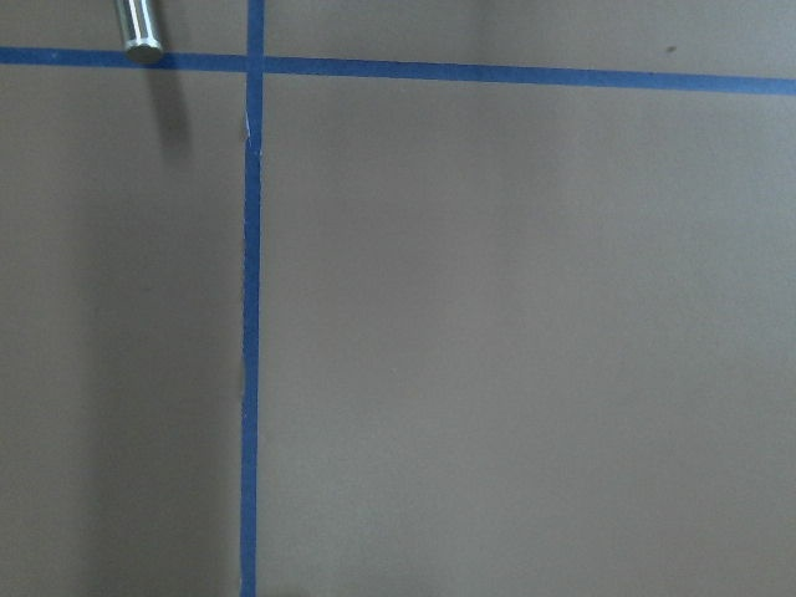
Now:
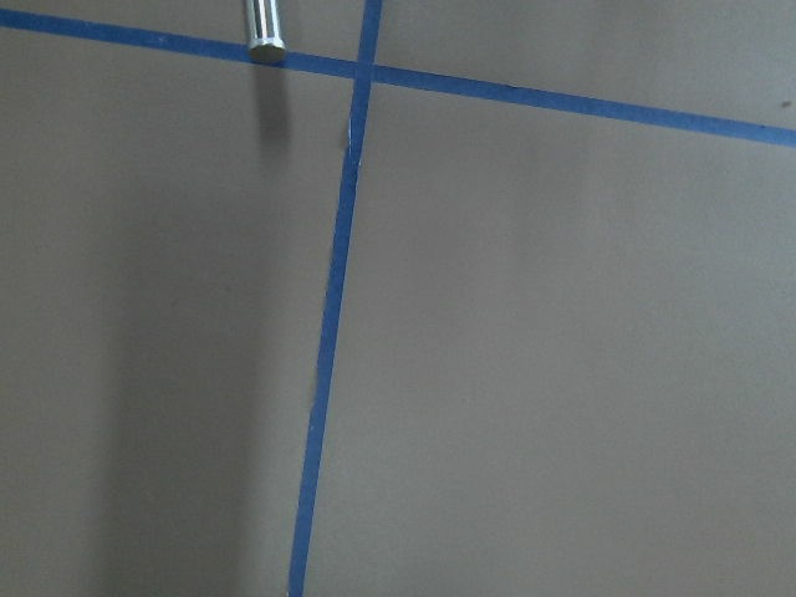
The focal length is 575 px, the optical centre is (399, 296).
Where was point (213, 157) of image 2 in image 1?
[117, 163]
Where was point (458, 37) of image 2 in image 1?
[343, 21]
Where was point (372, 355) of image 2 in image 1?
[296, 338]
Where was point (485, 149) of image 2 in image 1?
[382, 127]
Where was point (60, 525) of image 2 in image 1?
[10, 538]
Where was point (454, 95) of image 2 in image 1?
[346, 77]
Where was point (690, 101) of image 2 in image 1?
[578, 57]
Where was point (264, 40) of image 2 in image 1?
[138, 41]
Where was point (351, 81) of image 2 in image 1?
[243, 75]
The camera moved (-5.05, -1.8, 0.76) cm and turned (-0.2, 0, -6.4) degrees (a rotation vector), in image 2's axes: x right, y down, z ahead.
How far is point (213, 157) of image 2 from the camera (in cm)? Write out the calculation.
Same point in image 1: (117, 163)
Lens distortion: small
With the camera's turn undone = (117, 163) rotated by (0.2, 0, 6.4) degrees = (133, 130)
Parallax in x = 133 - 213 = -80 px
Pixels from centre = 133 - 399 = -266 px
Depth = (focal length * move right - pixels from centre * move ahead) / parallax = (575 * (-5.05) - (-266) * 0.76) / (-80) = (-2903.75 - (-202.16)) / (-80) = -2701.59 / (-80) = 33.8 cm
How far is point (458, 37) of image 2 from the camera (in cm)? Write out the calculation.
Same point in image 1: (343, 21)
Lens distortion: small
With the camera's turn undone = (343, 21) rotated by (0.2, 0, 6.4) degrees = (374, 14)
Parallax in x = 374 - 458 = -84 px
Pixels from centre = 374 - 399 = -25 px
Depth = (focal length * move right - pixels from centre * move ahead) / parallax = (575 * (-5.05) - (-25) * 0.76) / (-84) = (-2903.75 - (-19)) / (-84) = -2884.75 / (-84) = 34.3 cm
